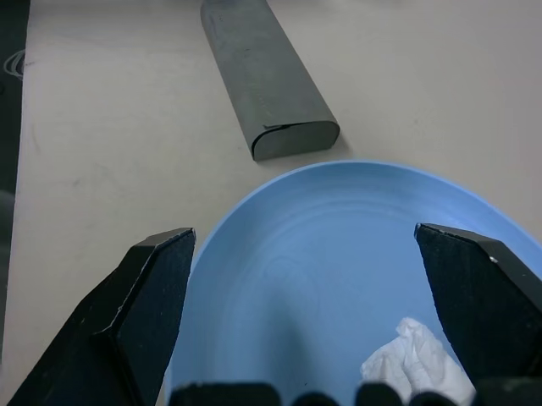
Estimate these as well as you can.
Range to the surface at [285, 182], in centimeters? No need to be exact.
15 cm
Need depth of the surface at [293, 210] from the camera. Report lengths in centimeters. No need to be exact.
16 cm
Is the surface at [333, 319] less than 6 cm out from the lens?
no
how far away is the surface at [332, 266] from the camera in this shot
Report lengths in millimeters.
147 mm
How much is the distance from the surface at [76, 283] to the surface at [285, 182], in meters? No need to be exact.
0.09 m
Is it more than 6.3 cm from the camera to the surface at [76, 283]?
yes
